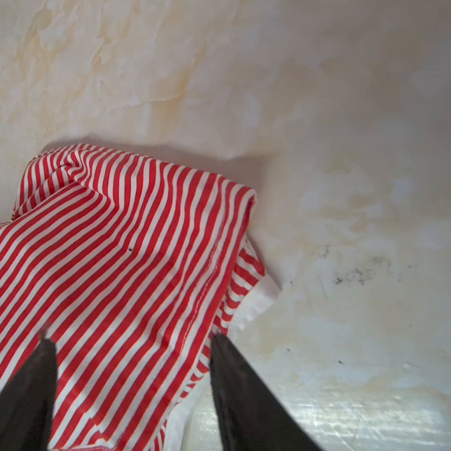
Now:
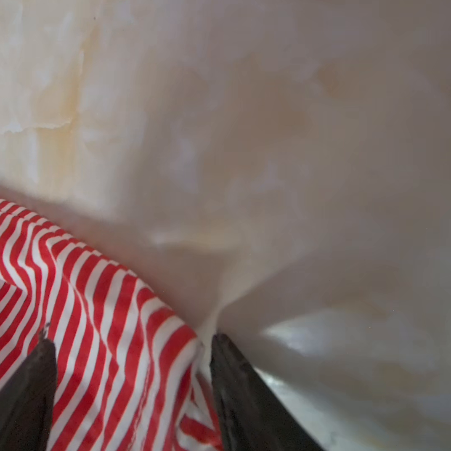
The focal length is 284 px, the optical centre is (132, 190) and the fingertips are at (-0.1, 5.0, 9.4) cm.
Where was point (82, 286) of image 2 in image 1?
[180, 183]
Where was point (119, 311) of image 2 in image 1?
[205, 191]
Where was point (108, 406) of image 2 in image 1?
[189, 257]
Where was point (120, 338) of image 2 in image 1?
[204, 209]
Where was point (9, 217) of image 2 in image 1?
[123, 154]
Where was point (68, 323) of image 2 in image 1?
[161, 215]
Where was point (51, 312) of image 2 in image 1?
[147, 211]
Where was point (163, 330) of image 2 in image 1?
[236, 190]
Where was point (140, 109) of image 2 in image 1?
[228, 85]
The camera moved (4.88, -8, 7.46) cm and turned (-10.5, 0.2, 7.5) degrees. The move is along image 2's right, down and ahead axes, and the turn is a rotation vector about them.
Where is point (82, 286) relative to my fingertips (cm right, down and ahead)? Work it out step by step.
Same point in image 1: (180, 183)
Lens distortion: small
With the camera's turn undone = (180, 183) rotated by (10.5, -0.2, -7.5) degrees = (175, 124)
Parallax in y = 124 - 286 = -162 px
Pixels from centre = 124 - 190 = -66 px
Depth = (focal length × move down - pixels from centre × move ahead) / parallax = (284 × (-8) - (-66) × 7.46) / (-162) = (-2272 - (-492.36)) / (-162) = -1779.64 / (-162) = 11.0 cm
Right of the camera ≈ -2.0 cm
Down from the camera ≈ 3.5 cm
From the fingertips = (right, down, depth) - fingertips = (-2.0, 3.5, 11.0) - (-0.1, 5.0, 9.4) = (-1.9, -1.5, 1.6) cm
If I closed now, would that point be between the fingertips? no
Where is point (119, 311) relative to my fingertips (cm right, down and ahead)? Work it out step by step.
Same point in image 1: (205, 191)
Lens distortion: small
With the camera's turn undone = (205, 191) rotated by (10.5, -0.2, -7.5) degrees = (201, 129)
Parallax in y = 129 - 311 = -182 px
Pixels from centre = 129 - 190 = -61 px
Depth = (focal length × move down - pixels from centre × move ahead) / parallax = (284 × (-8) - (-61) × 7.46) / (-182) = (-2272 - (-455.06)) / (-182) = -1816.94 / (-182) = 10.0 cm
Right of the camera ≈ -0.5 cm
Down from the camera ≈ 4.0 cm
From the fingertips = (right, down, depth) - fingertips = (-0.5, 4.0, 10.0) - (-0.1, 5.0, 9.4) = (-0.4, -1.0, 0.6) cm
If I closed now, would that point be between the fingertips? maybe
